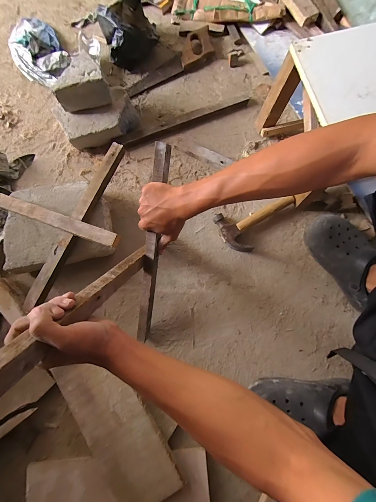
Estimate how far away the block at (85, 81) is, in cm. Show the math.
Opposite edges: (78, 52), (104, 106)
True size ≈ 15.6 cm
Size in the image = √((104 - 78)² + (106 - 52)²) = 60 px
Focal length ≈ 230 px
Depth = focal length · true size / size in the image = 230 · 15.6 / 60 = 59.8 cm
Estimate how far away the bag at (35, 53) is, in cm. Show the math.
Opposite edges: (11, 30), (64, 70)
True size ≈ 20.9 cm
Size in the image = √((64 - 11)² + (70 - 30)²) = 66 px
Depth = focal length · true size / size in the image = 230 · 20.9 / 66 = 72.8 cm
